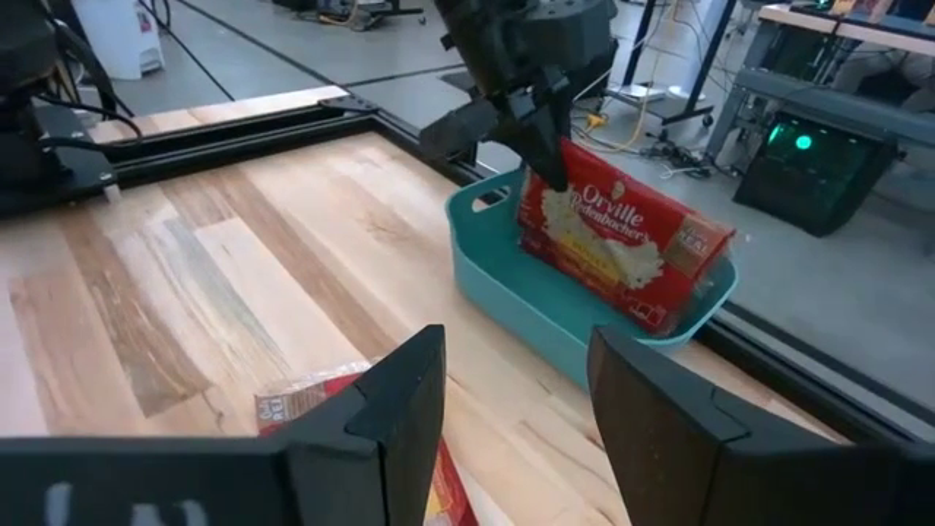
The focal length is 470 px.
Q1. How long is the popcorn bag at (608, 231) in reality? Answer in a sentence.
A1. The true length of the popcorn bag at (608, 231), not its pixel size, is 17.2 cm.

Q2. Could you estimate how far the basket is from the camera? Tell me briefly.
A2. The scene depth at the basket is 32.9 cm.

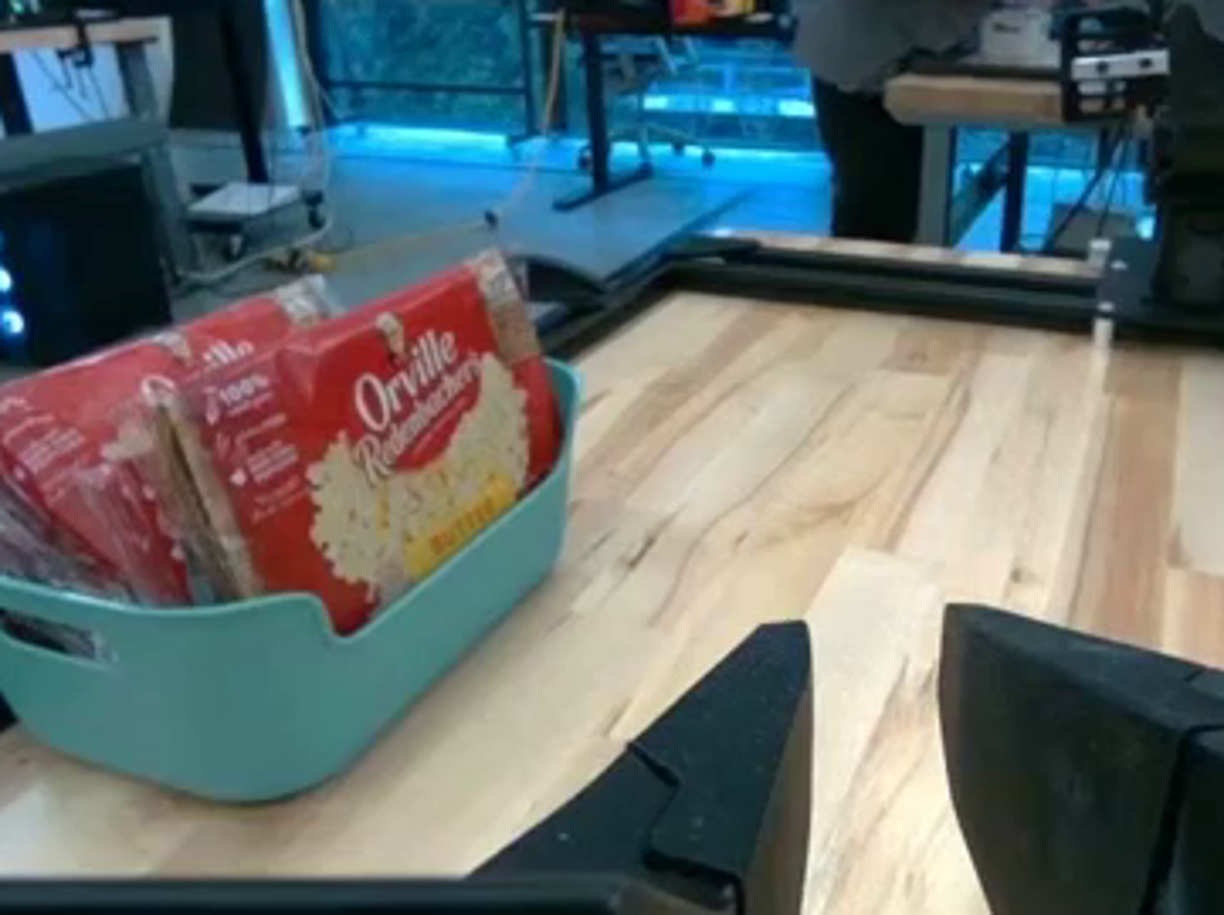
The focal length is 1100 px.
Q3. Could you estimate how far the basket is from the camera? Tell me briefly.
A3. The scene depth at the basket is 30.0 cm.

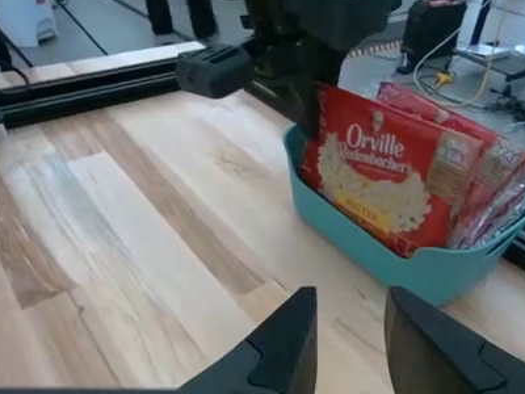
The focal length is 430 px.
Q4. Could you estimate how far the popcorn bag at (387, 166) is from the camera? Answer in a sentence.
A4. The scene depth at the popcorn bag at (387, 166) is 31.6 cm.

